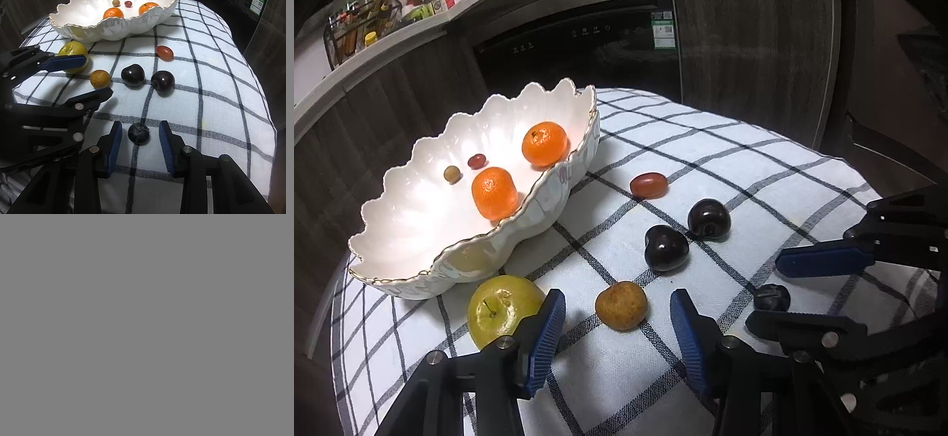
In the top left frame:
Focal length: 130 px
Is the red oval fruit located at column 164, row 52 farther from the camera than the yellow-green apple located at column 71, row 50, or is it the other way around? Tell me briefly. That would be the red oval fruit.
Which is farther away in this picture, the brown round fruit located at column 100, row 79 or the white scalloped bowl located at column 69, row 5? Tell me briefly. Farther: the white scalloped bowl
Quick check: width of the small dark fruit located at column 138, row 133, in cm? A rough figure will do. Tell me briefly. 2cm, roughly.
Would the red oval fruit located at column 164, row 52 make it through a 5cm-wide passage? yes
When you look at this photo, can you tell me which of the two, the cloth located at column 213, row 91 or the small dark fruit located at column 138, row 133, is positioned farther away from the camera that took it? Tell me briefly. It would be the cloth.
